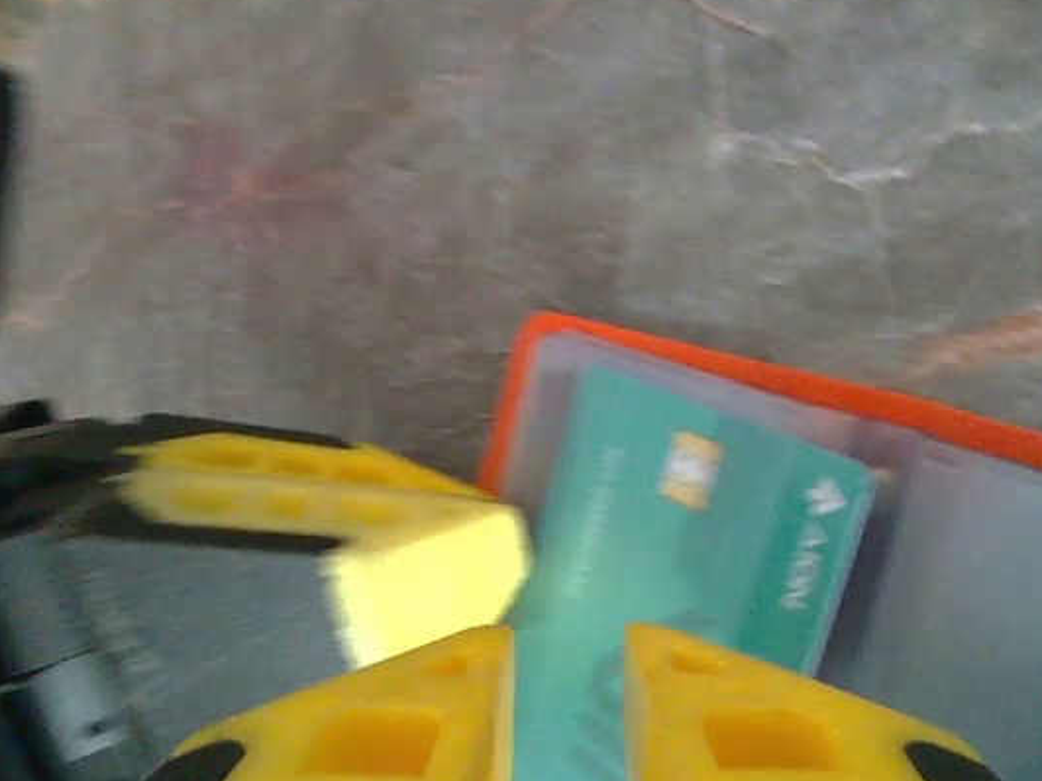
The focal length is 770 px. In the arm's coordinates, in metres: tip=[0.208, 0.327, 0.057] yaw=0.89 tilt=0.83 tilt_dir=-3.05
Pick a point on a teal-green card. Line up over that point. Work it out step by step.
Teal-green card: pixel (703, 520)
Spot straight below the gripper: (688, 618)
Offset right in the image: about 0.003 m
Offset up in the image: about 0.015 m
Image right, in the arm's axes = (cos(yaw), sin(yaw)) = (cos(0.89), sin(0.89)) = (0.629, 0.777)
Image up, in the arm's axes = (-sin(yaw), cos(yaw)) = (-0.777, 0.629)
Move = offset right * image right + offset up * image up = 0.003 * (0.629, 0.777) + 0.015 * (-0.777, 0.629) = (-0.010, 0.012) m
Goal = tip + move = (0.208, 0.327) + (-0.010, 0.012) = (0.198, 0.339) m
Length of the move = sqrt((-0.010)^2 + 0.012^2) = 0.016 m
Lined up already (within 0.02 m)? 0.016 < 0.02, so yes
